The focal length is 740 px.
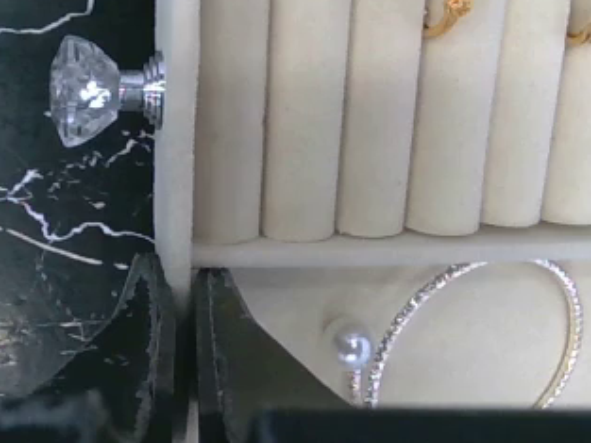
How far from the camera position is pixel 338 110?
0.591ft

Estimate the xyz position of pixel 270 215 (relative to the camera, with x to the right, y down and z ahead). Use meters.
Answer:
(-0.006, -0.002, 0.185)

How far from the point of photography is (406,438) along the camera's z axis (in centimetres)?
3.5

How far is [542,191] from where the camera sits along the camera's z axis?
20.6 cm

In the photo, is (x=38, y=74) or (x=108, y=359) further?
(x=38, y=74)

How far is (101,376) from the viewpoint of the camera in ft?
0.28

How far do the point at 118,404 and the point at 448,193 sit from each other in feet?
0.44

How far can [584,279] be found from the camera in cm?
22.7

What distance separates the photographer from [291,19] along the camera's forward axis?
0.17 m

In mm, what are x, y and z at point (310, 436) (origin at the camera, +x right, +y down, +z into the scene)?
(1, 10, 34)

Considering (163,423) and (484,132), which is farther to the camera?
(484,132)

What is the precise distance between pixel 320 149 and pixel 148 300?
7.9cm

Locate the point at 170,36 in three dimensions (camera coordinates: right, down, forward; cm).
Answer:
(-2.2, -3.3, 13.0)

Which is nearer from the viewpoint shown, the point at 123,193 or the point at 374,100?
the point at 374,100

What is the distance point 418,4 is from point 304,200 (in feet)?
0.18

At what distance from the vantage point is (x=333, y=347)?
0.692ft

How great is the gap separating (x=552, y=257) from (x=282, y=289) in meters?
0.07

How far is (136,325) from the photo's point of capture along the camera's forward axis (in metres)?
0.10

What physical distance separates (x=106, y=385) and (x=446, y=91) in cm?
13.0

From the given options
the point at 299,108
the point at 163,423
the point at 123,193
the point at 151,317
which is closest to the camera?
the point at 163,423

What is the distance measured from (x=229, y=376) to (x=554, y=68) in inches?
5.50

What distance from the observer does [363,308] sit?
20.9 centimetres

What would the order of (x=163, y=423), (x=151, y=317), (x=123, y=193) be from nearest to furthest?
(x=163, y=423) < (x=151, y=317) < (x=123, y=193)
